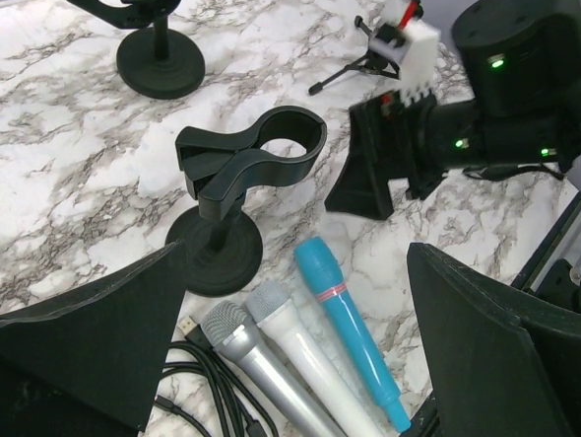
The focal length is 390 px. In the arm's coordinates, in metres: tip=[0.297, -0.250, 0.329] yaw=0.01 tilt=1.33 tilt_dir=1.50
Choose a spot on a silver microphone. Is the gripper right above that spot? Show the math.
Silver microphone: at (230, 328)
Spot straight below the gripper: (228, 335)
Error right in the image ≈ 0.002 m
Error up in the image ≈ 0.006 m
Image right, in the arm's axes = (cos(yaw), sin(yaw)) = (cos(0.01), sin(0.01)) = (1.000, 0.010)
Image up, in the arm's axes = (-sin(yaw), cos(yaw)) = (-0.010, 1.000)
Move = error right × image right + error up × image up = 0.002 × (1.000, 0.010) + 0.006 × (-0.010, 1.000) = (0.002, 0.006) m
Goal = tip + move = (0.297, -0.250) + (0.002, 0.006) = (0.299, -0.244) m
Distance to move = √(0.002² + 0.006²) = 0.006 m
Lined up (within 0.02 m)? 0.006 < 0.02, so yes
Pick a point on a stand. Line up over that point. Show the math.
Stand: at (222, 166)
Spot straight below the gripper: (228, 335)
Error right in the image ≈ -0.031 m
Error up in the image ≈ 0.075 m
Image right, in the arm's axes = (cos(yaw), sin(yaw)) = (cos(0.01), sin(0.01)) = (1.000, 0.010)
Image up, in the arm's axes = (-sin(yaw), cos(yaw)) = (-0.010, 1.000)
Move = error right × image right + error up × image up = -0.031 × (1.000, 0.010) + 0.075 × (-0.010, 1.000) = (-0.032, 0.075) m
Goal = tip + move = (0.297, -0.250) + (-0.032, 0.075) = (0.265, -0.175) m
Distance to move = √((-0.032)² + 0.075²) = 0.082 m
Already lined up (within 0.02 m)? 0.082 ≥ 0.02, so no
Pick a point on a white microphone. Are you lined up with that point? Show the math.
White microphone: at (270, 304)
Spot straight below the gripper: (228, 335)
Error right in the image ≈ 0.040 m
Error up in the image ≈ 0.033 m
Image right, in the arm's axes = (cos(yaw), sin(yaw)) = (cos(0.01), sin(0.01)) = (1.000, 0.010)
Image up, in the arm's axes = (-sin(yaw), cos(yaw)) = (-0.010, 1.000)
Move = error right × image right + error up × image up = 0.040 × (1.000, 0.010) + 0.033 × (-0.010, 1.000) = (0.040, 0.033) m
Goal = tip + move = (0.297, -0.250) + (0.040, 0.033) = (0.337, -0.217) m
Distance to move = √(0.040² + 0.033²) = 0.052 m
Lined up (within 0.02 m)? 0.052 ≥ 0.02, so no
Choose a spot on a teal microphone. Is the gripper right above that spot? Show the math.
Teal microphone: at (318, 264)
Spot straight below the gripper: (228, 335)
Error right in the image ≈ 0.093 m
Error up in the image ≈ 0.079 m
Image right, in the arm's axes = (cos(yaw), sin(yaw)) = (cos(0.01), sin(0.01)) = (1.000, 0.010)
Image up, in the arm's axes = (-sin(yaw), cos(yaw)) = (-0.010, 1.000)
Move = error right × image right + error up × image up = 0.093 × (1.000, 0.010) + 0.079 × (-0.010, 1.000) = (0.092, 0.080) m
Goal = tip + move = (0.297, -0.250) + (0.092, 0.080) = (0.389, -0.170) m
Distance to move = √(0.092² + 0.080²) = 0.122 m
Lined up (within 0.02 m)? 0.122 ≥ 0.02, so no
